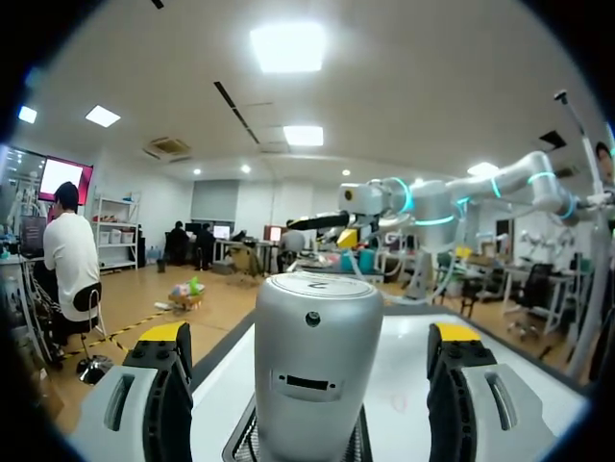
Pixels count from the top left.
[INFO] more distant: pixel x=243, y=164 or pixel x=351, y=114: pixel x=243, y=164
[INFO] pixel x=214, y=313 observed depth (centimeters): 212
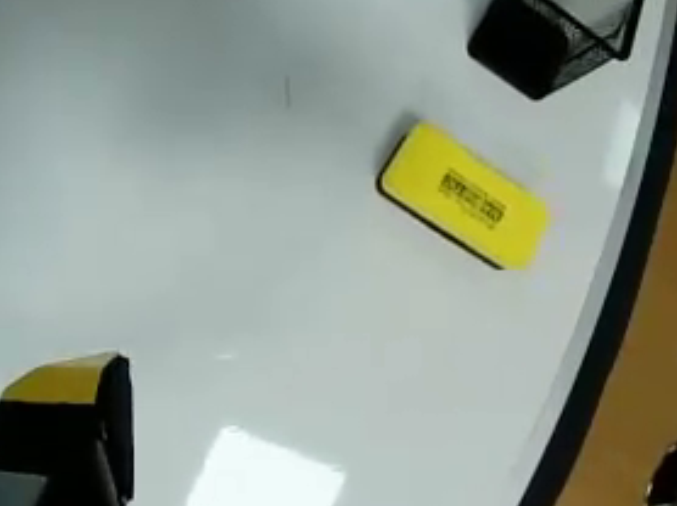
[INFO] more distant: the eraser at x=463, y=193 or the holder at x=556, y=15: eraser
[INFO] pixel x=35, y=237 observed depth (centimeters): 28
